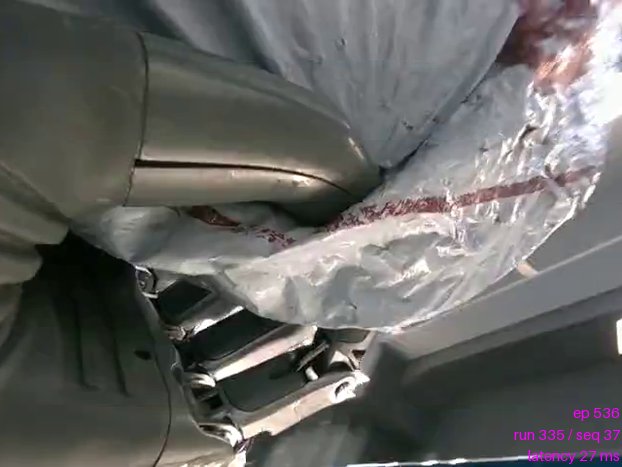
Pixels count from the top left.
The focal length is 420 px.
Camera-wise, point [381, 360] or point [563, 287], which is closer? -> point [563, 287]
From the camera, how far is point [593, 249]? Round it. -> 2.4 m
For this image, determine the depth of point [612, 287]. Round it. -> 2.4 m
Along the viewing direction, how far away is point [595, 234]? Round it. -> 2.3 m
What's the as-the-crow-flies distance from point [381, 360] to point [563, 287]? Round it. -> 1.7 m
